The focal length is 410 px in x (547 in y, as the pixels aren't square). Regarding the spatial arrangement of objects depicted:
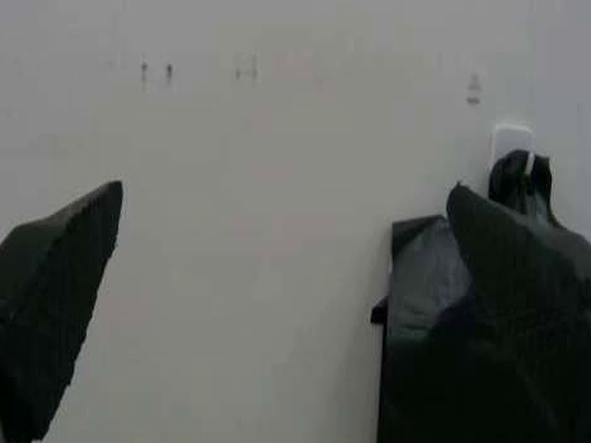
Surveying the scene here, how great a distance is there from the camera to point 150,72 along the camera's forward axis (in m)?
0.47

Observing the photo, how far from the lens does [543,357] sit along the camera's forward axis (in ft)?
0.30

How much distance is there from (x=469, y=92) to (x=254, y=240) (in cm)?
29.5

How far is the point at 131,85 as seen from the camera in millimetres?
463

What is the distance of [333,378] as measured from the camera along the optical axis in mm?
529

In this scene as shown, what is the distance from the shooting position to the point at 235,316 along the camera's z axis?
1.659ft

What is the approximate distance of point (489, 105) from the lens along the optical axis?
1.721 feet

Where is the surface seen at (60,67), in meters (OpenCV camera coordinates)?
(-0.278, -0.136, 0.449)

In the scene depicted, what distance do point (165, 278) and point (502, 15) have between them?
1.558 feet

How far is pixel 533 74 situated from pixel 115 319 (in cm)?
56.0

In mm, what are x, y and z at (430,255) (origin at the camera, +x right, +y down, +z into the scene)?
(154, 29, 496)

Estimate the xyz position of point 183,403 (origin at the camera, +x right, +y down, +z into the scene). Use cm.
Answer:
(-14.0, 17.0, 50.6)

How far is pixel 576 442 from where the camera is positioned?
0.09 metres

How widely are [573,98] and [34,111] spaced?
2.149 ft

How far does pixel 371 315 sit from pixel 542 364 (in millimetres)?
441

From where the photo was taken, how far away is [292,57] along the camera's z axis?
48.7cm

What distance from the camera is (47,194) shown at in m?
0.46

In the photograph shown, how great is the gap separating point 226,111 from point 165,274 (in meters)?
0.17
